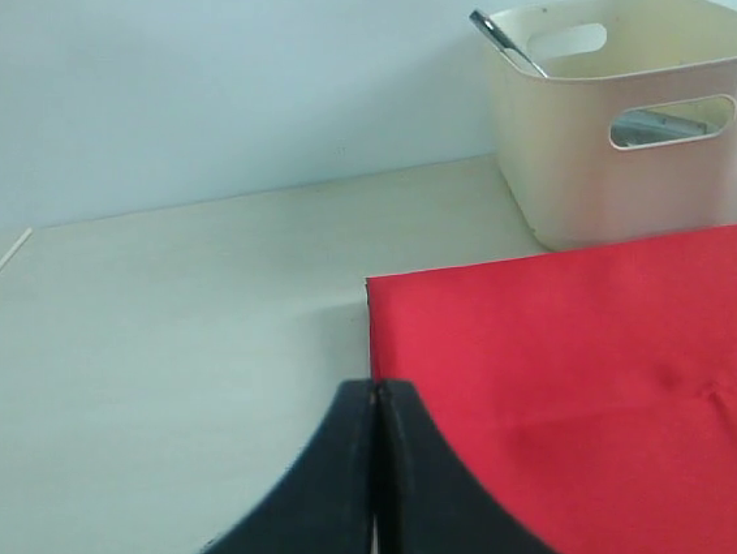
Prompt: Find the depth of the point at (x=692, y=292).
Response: 428 millimetres

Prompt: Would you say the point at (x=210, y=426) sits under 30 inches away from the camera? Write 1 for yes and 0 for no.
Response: 1

